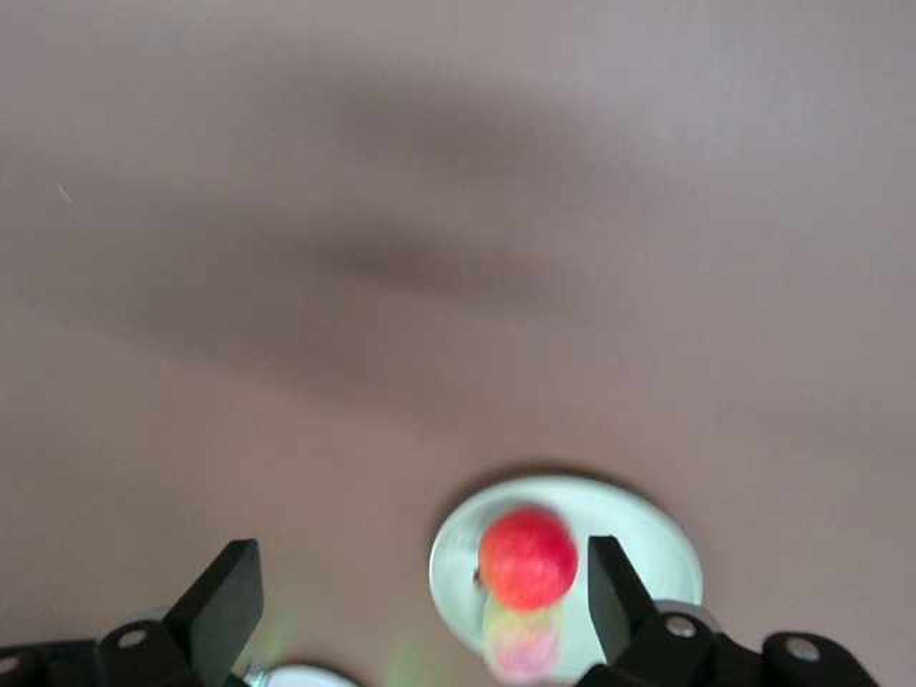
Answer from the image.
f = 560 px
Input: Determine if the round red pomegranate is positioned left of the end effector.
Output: Nope.
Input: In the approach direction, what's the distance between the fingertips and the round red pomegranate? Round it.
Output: Roughly 25 cm.
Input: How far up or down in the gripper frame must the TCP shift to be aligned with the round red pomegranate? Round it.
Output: Down: 13 cm.
